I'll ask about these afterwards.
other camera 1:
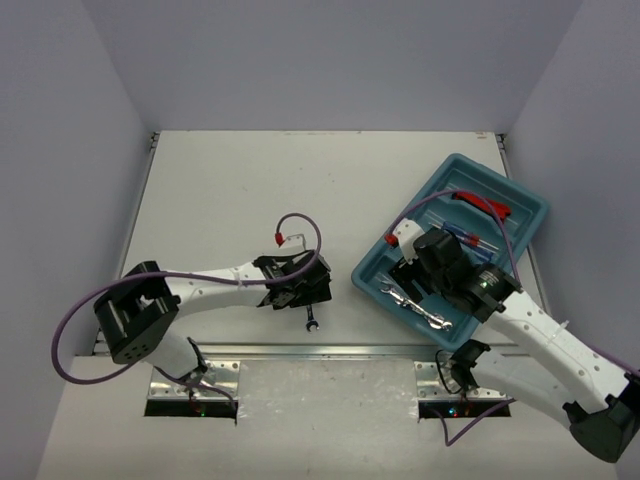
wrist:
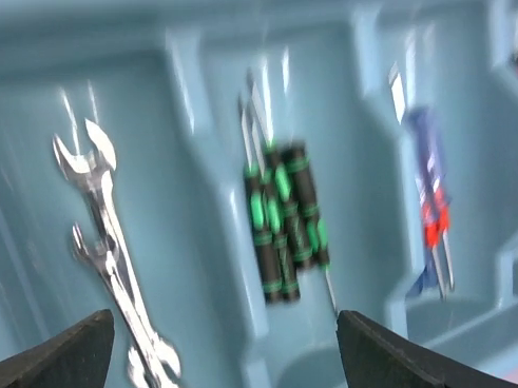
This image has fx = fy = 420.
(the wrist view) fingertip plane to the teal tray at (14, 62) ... 114 mm
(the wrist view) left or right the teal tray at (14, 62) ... left
